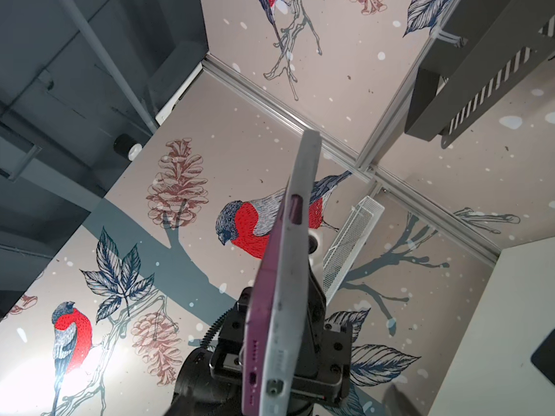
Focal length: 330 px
Does going left move the gripper toward the black slotted basket at <481, 61>?
No
With the cased phone as the reference, is the black slotted basket at <481, 61> to its left or right in the image?
right
quick depth q: does the cased phone need to go farther from the cam or closer to the cam to get to the black slotted basket at <481, 61>?
farther
Up or down in the image: which way must the black slotted basket at <481, 61> move to reach the cased phone?
down
